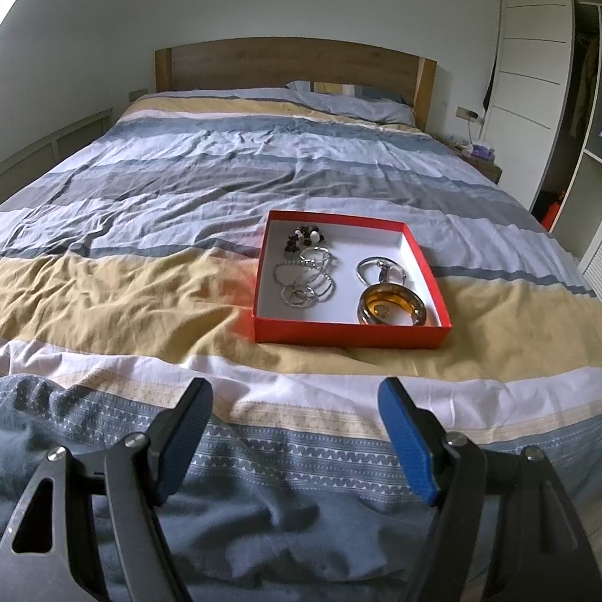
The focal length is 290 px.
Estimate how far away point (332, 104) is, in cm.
134.8
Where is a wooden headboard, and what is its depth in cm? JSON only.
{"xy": [251, 61], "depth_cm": 136.8}
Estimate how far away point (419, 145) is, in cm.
99.6
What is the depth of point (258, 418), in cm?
22.2
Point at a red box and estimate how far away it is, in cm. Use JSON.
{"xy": [271, 328], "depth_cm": 27.1}
